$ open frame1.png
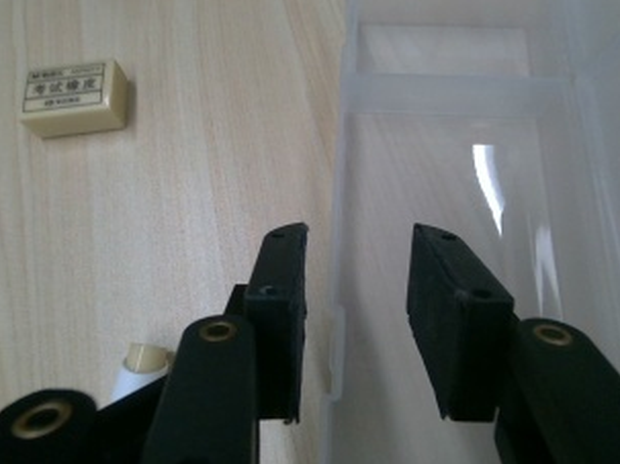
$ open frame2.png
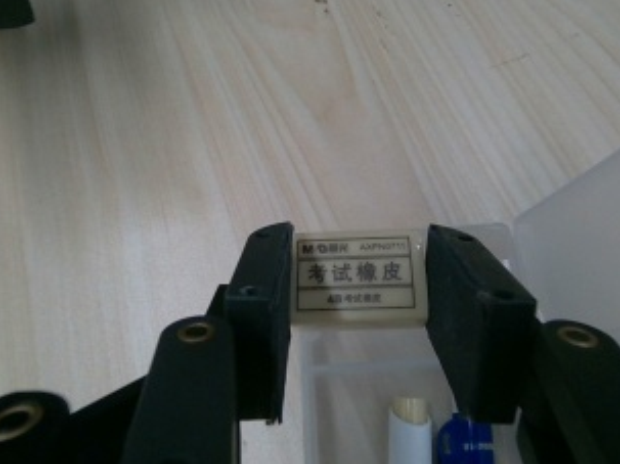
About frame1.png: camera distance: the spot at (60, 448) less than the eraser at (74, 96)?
Yes
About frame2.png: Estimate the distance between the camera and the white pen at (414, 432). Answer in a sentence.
The depth of the white pen at (414, 432) is 0.133 meters.
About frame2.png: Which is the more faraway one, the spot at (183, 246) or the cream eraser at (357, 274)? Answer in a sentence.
Of the two, the spot at (183, 246) and the cream eraser at (357, 274), the farther is the spot at (183, 246).
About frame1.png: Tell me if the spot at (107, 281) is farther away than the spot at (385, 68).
No
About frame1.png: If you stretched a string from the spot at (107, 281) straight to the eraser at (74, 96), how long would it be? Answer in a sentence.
The real-world distance between the spot at (107, 281) and the eraser at (74, 96) is approximately 0.065 meters.
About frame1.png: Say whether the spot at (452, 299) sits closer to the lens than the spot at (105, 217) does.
Yes
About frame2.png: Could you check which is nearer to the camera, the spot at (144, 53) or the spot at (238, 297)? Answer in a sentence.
Between the spot at (144, 53) and the spot at (238, 297), the one that comes first in depth is the spot at (238, 297).
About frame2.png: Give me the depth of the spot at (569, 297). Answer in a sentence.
The distance between the lens and the spot at (569, 297) is 0.147 meters.
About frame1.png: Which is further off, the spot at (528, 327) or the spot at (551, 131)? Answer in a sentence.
Of the spot at (528, 327) and the spot at (551, 131), the one sitting further away is the spot at (551, 131).
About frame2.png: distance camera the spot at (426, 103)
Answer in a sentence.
In camera coordinates, the spot at (426, 103) has a depth of 0.192 meters.
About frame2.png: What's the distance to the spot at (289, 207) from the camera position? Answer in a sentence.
The distance between the lens and the spot at (289, 207) is 0.178 meters.
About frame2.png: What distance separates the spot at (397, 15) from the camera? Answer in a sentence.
Measured from the camera, the spot at (397, 15) is 0.213 meters away.
